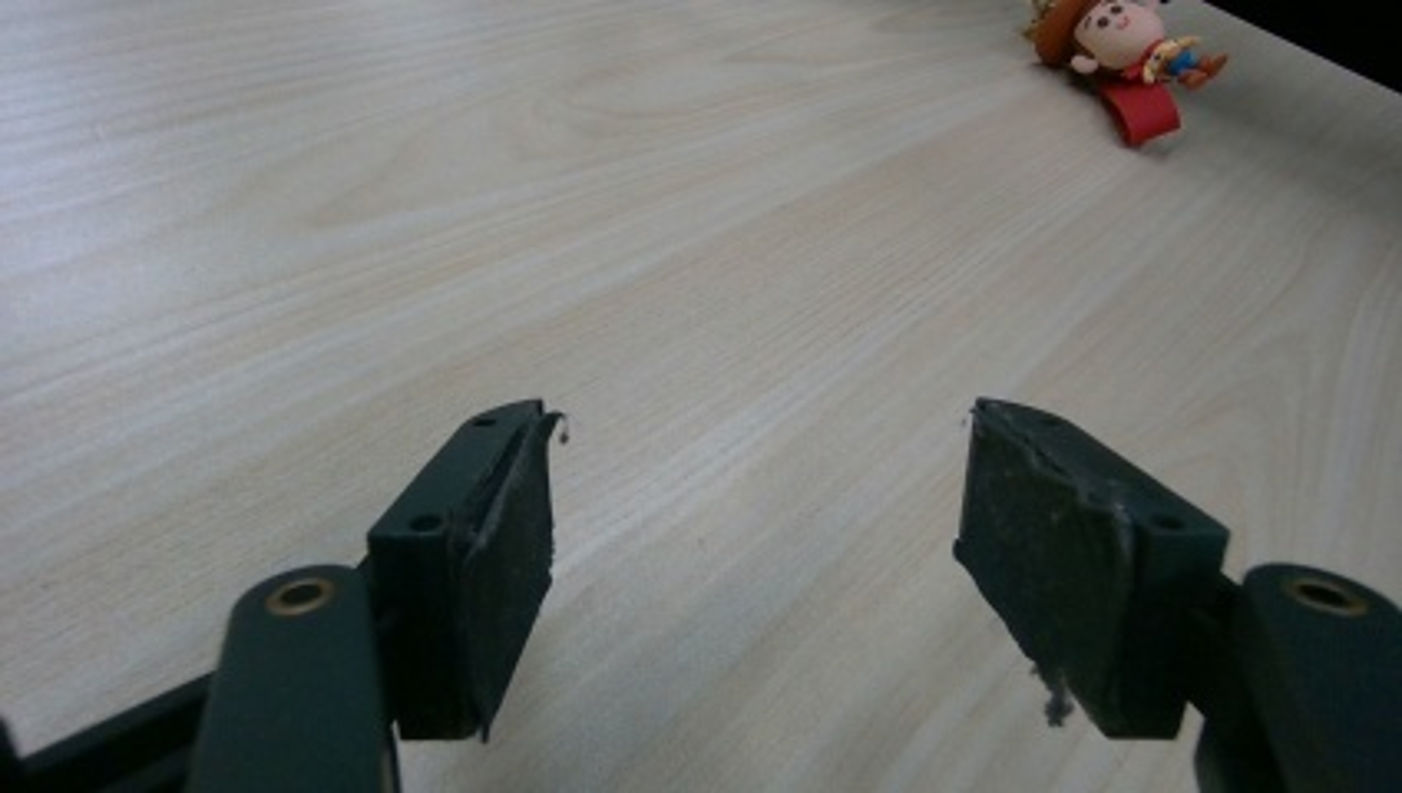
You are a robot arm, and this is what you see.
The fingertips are 28 millimetres off the table.
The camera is 116 millimetres above the table.
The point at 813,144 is 0 millimetres above the table.
